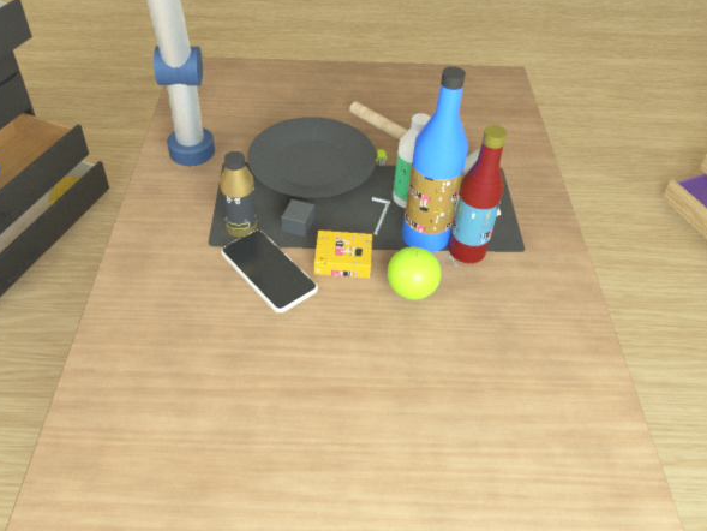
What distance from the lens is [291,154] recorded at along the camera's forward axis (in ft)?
3.98

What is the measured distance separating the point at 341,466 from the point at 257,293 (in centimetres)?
29.6

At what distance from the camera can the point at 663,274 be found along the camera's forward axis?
1.93m

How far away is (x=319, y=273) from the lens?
1023 millimetres

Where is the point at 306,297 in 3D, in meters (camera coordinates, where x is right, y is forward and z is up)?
(-0.069, 0.989, -0.047)

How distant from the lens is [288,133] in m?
1.24

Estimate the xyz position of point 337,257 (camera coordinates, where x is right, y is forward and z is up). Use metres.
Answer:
(-0.024, 1.013, 0.012)

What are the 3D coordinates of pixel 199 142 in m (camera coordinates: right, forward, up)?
(-0.273, 1.176, 0.219)

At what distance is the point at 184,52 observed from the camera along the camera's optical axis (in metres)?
1.03

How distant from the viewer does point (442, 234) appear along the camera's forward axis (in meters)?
1.05

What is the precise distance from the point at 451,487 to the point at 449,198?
1.325ft

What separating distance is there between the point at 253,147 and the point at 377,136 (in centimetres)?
23.9

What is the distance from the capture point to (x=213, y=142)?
3.904 ft

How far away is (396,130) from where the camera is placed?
1245 mm

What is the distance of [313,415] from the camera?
86.6cm

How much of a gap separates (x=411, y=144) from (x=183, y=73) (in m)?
0.38

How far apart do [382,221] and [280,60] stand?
1.770ft
